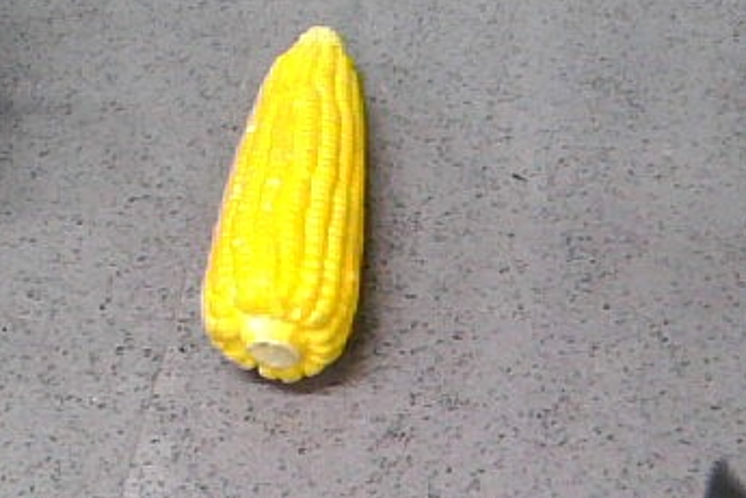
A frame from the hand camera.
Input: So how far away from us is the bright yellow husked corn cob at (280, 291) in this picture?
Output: 33.7 centimeters
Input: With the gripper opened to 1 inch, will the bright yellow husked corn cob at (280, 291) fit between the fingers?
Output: no
